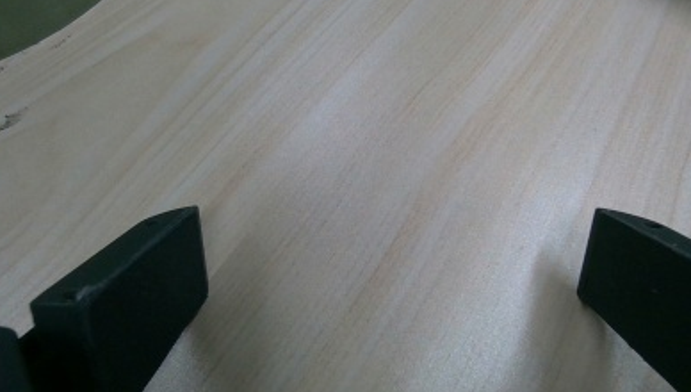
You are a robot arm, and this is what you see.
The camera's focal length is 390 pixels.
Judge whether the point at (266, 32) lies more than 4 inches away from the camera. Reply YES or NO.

YES.

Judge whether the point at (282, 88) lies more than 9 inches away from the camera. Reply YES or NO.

NO.

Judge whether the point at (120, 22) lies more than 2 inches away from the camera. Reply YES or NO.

YES.

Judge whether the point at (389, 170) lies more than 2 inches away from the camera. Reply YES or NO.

YES.

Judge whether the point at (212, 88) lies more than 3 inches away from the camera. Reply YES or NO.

YES.

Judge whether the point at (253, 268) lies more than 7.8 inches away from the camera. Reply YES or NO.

NO.

